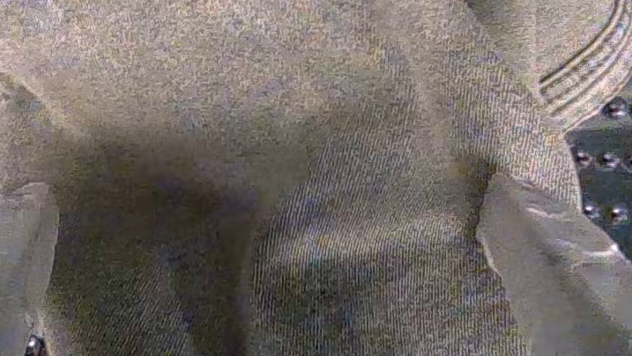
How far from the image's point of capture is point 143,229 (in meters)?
0.140

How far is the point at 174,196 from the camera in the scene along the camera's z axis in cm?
14.2

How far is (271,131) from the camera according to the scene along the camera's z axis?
151 millimetres

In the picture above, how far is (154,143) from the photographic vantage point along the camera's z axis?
14.1cm

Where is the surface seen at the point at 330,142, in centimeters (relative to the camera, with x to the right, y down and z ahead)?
(0.3, -0.9, 15.1)

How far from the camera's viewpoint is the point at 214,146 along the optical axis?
148 millimetres

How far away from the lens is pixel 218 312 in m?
0.135

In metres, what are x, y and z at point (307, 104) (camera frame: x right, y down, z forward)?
(-0.003, -0.019, 0.153)

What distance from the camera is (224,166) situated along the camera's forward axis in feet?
0.485

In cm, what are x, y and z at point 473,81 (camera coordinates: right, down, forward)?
(3.8, -2.4, 15.1)

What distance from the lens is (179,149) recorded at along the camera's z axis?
0.145 m

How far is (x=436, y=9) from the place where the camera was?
0.155 metres
